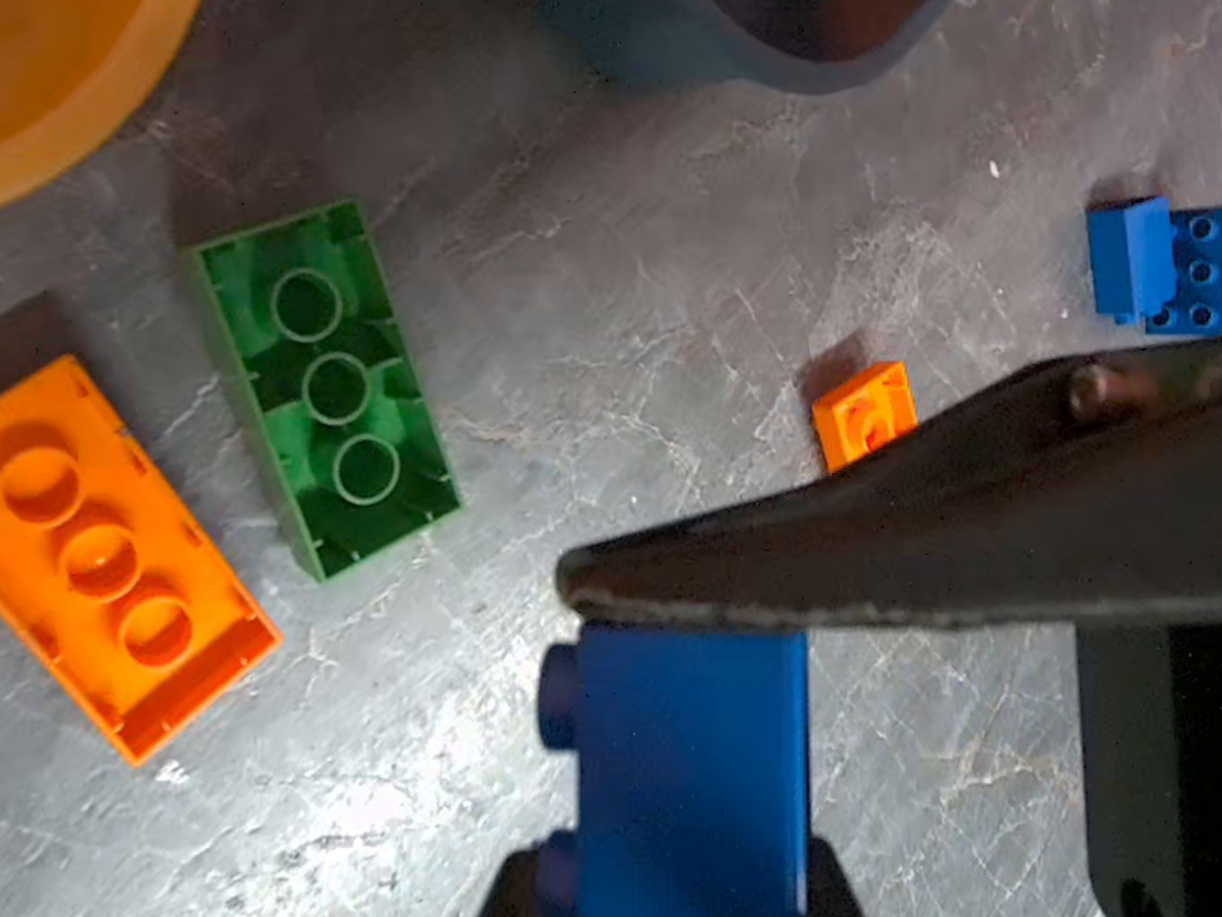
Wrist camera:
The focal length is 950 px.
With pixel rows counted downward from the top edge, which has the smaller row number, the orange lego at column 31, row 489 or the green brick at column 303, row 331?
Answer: The green brick
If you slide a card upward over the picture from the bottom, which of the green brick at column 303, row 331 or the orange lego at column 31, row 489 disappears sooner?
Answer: The orange lego
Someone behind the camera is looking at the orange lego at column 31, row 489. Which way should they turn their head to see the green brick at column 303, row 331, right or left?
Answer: Right
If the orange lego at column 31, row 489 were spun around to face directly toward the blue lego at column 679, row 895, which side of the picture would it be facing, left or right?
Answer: Right
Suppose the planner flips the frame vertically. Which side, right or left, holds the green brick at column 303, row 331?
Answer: Left
